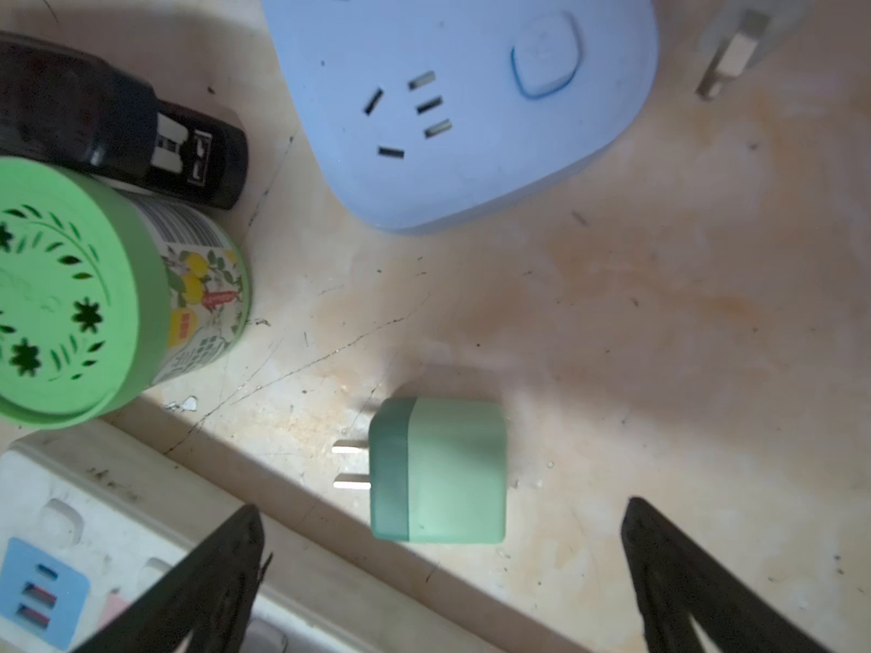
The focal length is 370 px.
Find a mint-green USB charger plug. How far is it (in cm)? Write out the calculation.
Pixel: (437, 445)
Edges: (369, 470), (506, 470)
Span in pixels = 506 - 369 = 137 px
Physical span ~ 4.4 cm
Depth = focal length * physical span / span in pixels = 370 * 4.4 / 137 = 11.9 cm
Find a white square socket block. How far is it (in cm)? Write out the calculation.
Pixel: (458, 103)
Edges: (300, 116), (635, 116)
Span in pixels = 635 - 300 = 335 px
Physical span ~ 9.2 cm
Depth = focal length * physical span / span in pixels = 370 * 9.2 / 335 = 10.2 cm
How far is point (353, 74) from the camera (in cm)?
10.1
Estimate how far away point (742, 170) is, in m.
0.120
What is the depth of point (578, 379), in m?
0.135
